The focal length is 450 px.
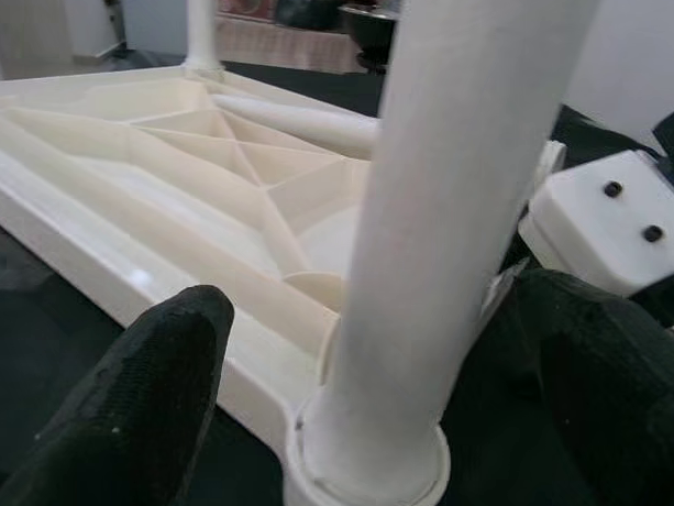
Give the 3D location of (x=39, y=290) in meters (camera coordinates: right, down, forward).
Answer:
(-0.154, 0.020, 0.235)

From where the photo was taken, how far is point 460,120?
3.38 inches

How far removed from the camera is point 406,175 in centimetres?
9.4

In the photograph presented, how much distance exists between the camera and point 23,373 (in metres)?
0.196

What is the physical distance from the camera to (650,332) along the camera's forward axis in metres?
0.066

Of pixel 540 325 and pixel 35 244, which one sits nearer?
pixel 540 325

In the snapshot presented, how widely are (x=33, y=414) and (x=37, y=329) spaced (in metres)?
0.049

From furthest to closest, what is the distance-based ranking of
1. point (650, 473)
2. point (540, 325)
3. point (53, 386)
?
point (53, 386) > point (540, 325) > point (650, 473)

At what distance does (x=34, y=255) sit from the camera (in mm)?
253

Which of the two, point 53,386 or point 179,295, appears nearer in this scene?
point 179,295

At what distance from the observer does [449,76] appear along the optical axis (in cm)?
8.4

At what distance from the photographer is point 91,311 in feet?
0.729

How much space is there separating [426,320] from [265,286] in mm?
88

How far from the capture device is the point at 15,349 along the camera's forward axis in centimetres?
20.6

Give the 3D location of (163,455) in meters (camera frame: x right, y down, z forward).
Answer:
(-0.025, 0.029, 0.065)

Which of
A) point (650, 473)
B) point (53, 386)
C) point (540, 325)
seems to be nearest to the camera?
point (650, 473)

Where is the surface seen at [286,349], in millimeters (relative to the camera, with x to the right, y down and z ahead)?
(-18, 35, 165)

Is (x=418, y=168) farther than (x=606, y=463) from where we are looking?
Yes

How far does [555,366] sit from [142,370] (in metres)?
0.069

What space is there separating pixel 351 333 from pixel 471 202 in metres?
0.044

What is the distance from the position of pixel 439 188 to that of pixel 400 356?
0.041 metres

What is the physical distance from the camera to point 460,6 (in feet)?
0.258

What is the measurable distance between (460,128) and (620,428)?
0.057 meters
